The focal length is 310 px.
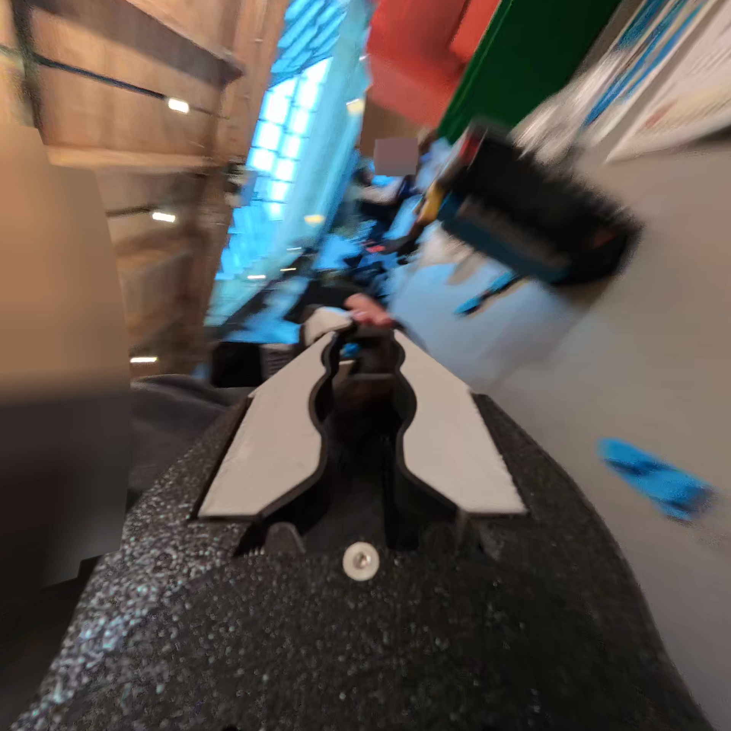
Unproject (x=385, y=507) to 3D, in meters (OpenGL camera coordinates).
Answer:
(0.017, -0.121, -0.260)

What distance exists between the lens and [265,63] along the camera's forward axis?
4021mm

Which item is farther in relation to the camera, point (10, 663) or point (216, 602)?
point (10, 663)

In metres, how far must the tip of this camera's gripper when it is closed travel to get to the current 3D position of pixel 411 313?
0.41

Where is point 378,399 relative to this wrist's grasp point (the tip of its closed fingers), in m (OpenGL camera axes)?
(0.014, -0.049, -0.154)

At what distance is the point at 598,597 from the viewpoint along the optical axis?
50mm

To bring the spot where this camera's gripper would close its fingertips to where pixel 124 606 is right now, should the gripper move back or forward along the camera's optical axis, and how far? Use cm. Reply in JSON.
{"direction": "back", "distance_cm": 10.3}

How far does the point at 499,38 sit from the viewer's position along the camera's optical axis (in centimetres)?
33.4

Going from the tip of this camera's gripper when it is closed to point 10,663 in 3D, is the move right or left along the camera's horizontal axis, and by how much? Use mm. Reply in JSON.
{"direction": "left", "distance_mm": 228}

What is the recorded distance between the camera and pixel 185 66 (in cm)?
342.0

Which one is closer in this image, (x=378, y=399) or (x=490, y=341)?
(x=490, y=341)

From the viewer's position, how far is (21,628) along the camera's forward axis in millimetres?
210

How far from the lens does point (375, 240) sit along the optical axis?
15.209 feet

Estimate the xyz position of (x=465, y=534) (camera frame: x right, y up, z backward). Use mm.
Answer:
(21, -35, -64)

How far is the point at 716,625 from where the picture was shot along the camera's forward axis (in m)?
0.09

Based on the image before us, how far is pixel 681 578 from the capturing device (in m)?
0.10

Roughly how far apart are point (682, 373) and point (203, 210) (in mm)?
5872

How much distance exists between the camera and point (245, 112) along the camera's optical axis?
4273mm

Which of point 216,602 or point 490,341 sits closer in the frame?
point 216,602

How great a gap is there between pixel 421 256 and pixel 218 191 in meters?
5.34

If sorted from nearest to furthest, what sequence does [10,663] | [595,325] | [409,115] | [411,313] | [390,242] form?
[595,325] → [10,663] → [411,313] → [409,115] → [390,242]

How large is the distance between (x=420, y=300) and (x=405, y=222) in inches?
38.11

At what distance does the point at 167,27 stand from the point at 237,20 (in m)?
1.28

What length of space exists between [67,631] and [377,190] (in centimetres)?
333.4

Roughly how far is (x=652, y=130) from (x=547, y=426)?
198mm

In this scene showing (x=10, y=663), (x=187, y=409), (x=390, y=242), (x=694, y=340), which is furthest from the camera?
(x=390, y=242)

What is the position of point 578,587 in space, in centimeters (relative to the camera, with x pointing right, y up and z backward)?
(3.6, -3.7, -5.2)
